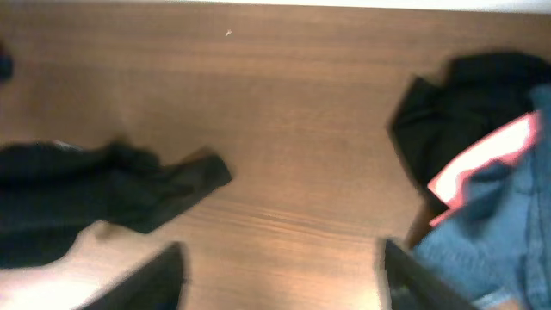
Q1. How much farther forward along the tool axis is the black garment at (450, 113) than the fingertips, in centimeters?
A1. 33.4 cm.

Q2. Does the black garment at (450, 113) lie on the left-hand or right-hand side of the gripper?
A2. Right.

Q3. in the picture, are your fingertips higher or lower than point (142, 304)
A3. Higher.

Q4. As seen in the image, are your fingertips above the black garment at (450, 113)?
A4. No.

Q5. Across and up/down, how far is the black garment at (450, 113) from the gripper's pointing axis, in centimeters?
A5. Right by 26.4 cm and down by 4.6 cm.

